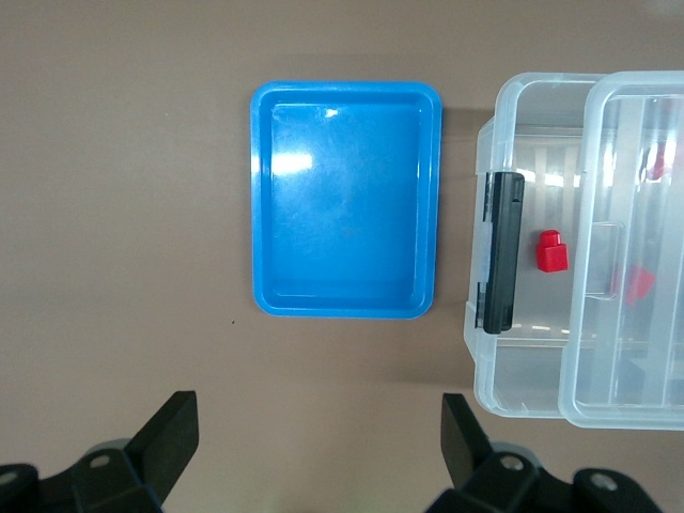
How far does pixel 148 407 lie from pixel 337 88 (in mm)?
581

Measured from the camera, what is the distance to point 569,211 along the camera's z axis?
60.9 cm

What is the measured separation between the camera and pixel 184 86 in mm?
595

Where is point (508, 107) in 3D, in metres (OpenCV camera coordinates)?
(0.171, -0.162, 0.434)

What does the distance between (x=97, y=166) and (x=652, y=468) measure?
1002 millimetres

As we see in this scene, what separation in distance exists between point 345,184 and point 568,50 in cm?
36.5

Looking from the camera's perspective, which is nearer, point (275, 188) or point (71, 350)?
point (275, 188)

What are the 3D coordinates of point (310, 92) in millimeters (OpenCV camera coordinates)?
(-48, -233, 571)

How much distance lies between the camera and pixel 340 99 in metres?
0.586

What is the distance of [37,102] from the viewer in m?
0.602

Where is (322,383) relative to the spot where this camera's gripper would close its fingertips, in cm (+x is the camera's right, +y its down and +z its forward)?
(-2.7, 13.3, 49.8)

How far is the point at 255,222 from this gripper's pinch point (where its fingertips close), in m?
0.469

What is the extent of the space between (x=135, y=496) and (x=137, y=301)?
62.7 cm

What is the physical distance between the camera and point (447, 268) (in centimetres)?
63.0

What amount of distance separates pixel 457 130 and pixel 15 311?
2.427 feet

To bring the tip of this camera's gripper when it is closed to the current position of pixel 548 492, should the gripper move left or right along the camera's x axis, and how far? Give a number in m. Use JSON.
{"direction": "right", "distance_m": 0.060}

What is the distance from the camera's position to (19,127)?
1.994ft

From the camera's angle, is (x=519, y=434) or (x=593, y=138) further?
(x=519, y=434)

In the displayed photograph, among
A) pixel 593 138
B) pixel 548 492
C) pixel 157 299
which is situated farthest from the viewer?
pixel 157 299

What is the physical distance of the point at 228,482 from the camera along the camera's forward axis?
69.3 centimetres

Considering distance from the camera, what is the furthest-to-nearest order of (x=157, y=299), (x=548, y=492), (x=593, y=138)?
(x=157, y=299) → (x=593, y=138) → (x=548, y=492)

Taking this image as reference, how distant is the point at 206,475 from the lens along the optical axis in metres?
0.692

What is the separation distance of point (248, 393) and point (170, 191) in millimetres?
339

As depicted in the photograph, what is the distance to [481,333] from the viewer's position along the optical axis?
0.479 m

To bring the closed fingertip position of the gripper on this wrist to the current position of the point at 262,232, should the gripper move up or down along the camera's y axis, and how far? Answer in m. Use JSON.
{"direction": "up", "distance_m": 0.104}

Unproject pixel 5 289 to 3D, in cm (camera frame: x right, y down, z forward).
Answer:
(-53.5, 4.4, 64.7)

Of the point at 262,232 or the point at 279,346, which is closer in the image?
the point at 262,232
